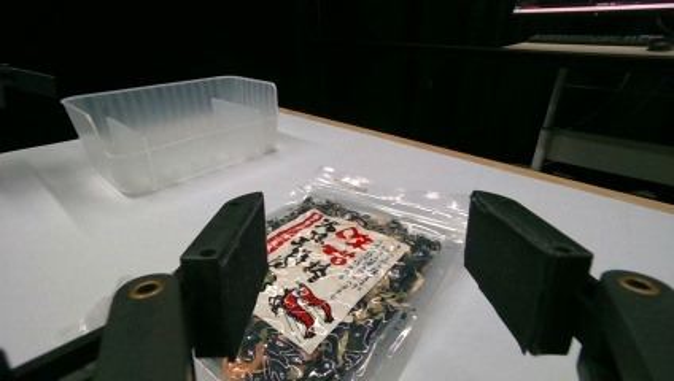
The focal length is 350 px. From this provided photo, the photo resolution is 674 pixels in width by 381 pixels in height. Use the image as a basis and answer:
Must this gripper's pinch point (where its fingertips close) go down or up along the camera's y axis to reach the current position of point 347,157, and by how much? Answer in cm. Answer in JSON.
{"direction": "up", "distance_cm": 5.2}

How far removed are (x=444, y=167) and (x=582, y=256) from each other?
39.6cm

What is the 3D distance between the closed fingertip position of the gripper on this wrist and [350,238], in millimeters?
165

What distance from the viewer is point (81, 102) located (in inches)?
16.57

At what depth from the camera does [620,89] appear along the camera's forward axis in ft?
4.97

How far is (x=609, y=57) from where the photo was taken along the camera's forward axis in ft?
2.89

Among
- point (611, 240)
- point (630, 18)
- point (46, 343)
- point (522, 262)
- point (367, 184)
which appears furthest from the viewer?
point (630, 18)

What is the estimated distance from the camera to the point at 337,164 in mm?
462

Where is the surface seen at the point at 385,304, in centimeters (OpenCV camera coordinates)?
(3.0, 7.0, 21.3)

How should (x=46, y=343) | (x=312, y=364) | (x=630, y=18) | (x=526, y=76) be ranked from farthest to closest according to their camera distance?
(x=526, y=76), (x=630, y=18), (x=46, y=343), (x=312, y=364)

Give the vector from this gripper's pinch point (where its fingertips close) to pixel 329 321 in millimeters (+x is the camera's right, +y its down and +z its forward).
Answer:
(-13, 70, 88)

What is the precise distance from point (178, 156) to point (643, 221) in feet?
1.58

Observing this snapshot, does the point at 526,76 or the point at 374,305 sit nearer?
the point at 374,305

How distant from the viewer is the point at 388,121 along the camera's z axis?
1730mm

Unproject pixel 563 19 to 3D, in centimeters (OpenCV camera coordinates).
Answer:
(98.0, -73.6, 147.8)

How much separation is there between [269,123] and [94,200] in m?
0.23

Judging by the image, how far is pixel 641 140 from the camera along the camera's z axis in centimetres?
153.6

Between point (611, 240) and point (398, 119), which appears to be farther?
point (398, 119)

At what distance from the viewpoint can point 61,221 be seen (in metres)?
0.34

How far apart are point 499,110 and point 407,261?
6.684 ft

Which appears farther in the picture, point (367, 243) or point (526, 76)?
point (526, 76)

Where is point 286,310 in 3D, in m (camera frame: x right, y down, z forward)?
(-0.030, 0.073, 0.208)

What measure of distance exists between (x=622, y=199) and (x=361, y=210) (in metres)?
0.32

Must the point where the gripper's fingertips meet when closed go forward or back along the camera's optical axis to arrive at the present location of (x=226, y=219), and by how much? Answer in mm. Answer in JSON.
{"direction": "back", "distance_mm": 30}

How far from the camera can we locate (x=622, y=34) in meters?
1.35

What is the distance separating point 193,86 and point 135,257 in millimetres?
317

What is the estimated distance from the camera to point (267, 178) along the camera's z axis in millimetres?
421
